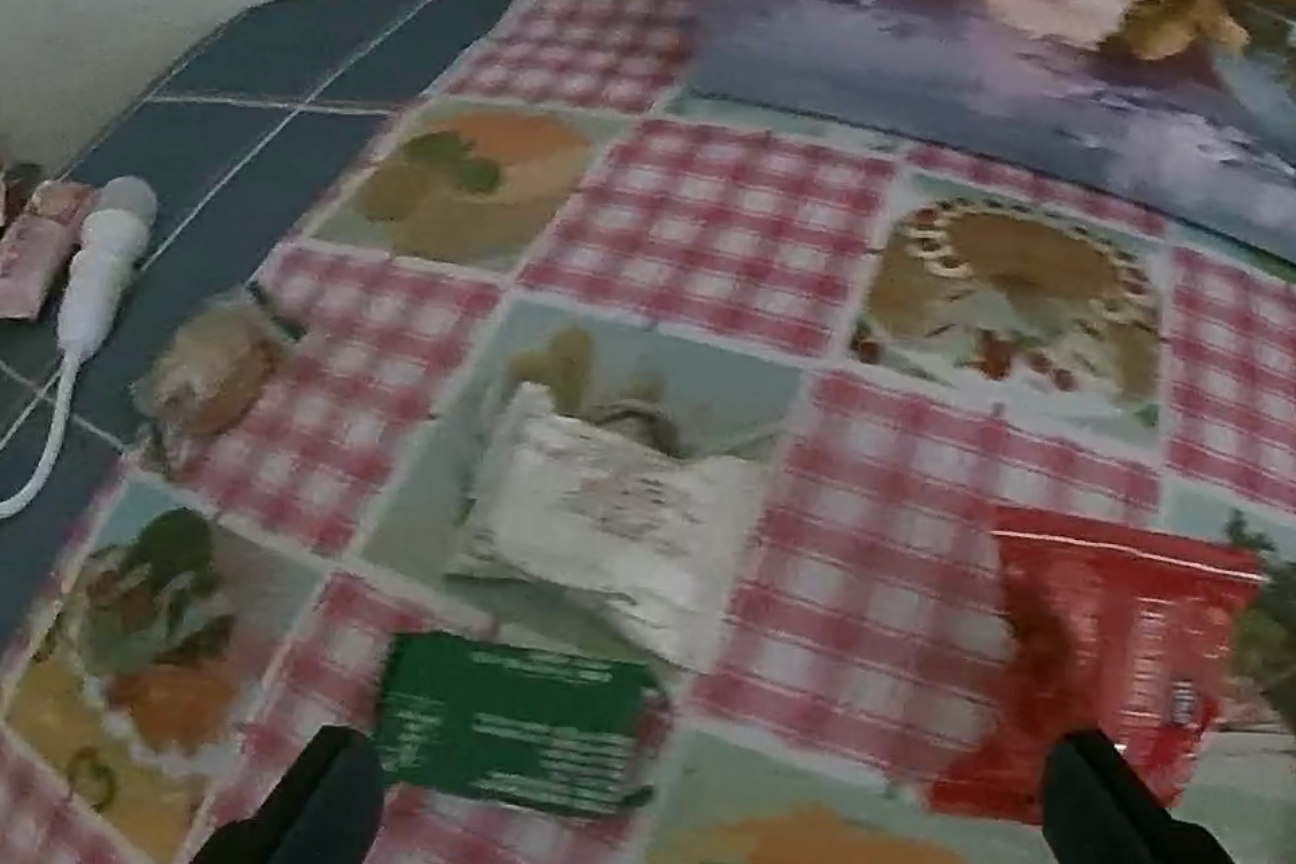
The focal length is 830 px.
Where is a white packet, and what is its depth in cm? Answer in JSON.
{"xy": [610, 511], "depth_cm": 23.5}
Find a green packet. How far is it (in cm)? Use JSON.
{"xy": [516, 719], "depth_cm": 19.9}
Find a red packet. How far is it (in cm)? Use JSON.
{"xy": [1107, 645], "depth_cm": 17.4}
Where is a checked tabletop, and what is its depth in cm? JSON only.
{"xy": [737, 229], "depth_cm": 31.5}
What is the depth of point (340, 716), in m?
0.227
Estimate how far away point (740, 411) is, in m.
0.271
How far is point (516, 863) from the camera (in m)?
0.203
